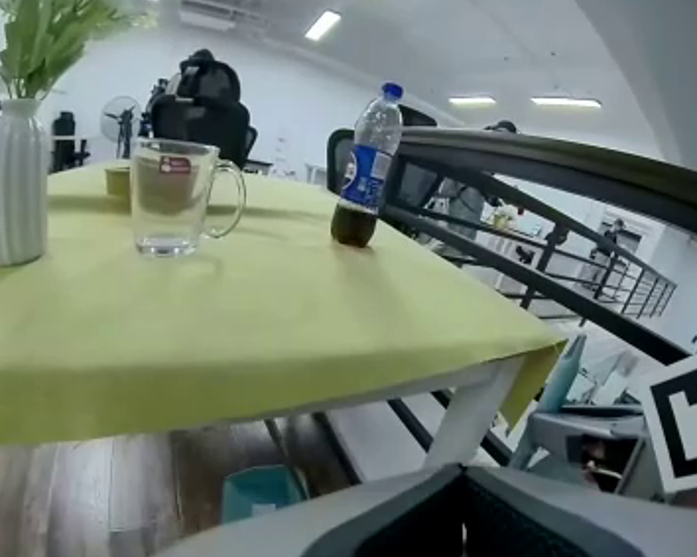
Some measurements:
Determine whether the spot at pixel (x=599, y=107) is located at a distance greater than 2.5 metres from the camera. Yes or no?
Yes.

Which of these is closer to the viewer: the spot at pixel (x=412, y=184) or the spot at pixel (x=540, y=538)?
The spot at pixel (x=540, y=538).

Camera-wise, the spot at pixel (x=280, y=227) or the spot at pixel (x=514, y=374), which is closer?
The spot at pixel (x=514, y=374).

